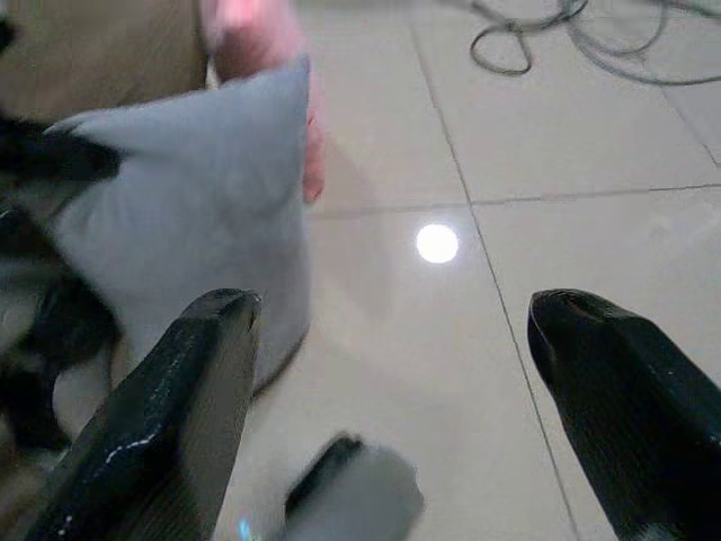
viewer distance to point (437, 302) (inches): 28.7
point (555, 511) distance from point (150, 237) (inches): 23.3
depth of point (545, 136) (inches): 35.8
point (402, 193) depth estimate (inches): 32.6
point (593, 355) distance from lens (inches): 3.0
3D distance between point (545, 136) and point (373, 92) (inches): 14.1
